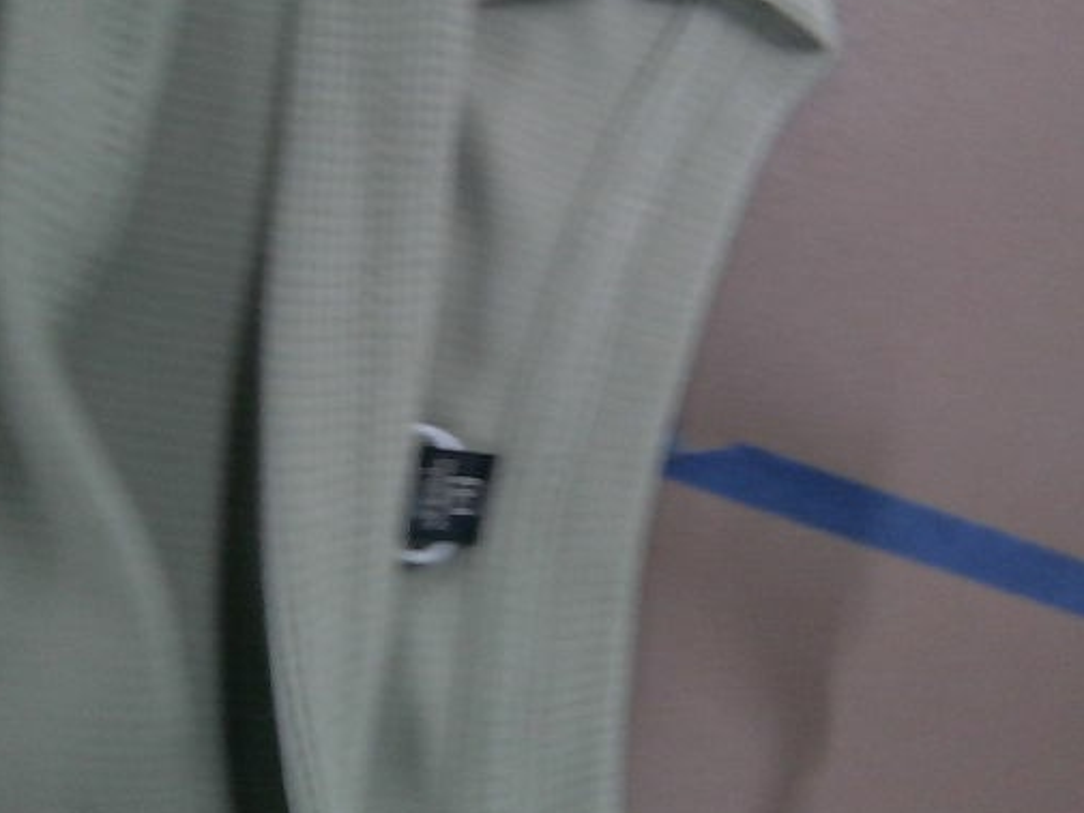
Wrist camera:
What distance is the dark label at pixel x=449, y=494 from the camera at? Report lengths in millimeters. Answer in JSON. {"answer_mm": 150}
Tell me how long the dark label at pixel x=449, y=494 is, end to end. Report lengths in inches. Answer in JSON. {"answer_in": 0.5}
